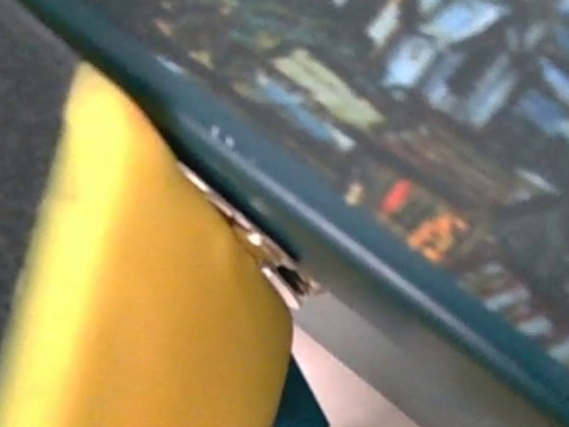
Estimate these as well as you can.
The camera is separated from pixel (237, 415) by 0.063m.
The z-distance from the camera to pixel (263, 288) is 0.064m.
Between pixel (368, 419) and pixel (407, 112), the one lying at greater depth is pixel (368, 419).
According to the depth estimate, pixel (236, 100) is 0.052m from the camera.
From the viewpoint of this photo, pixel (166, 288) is 0.050m away.
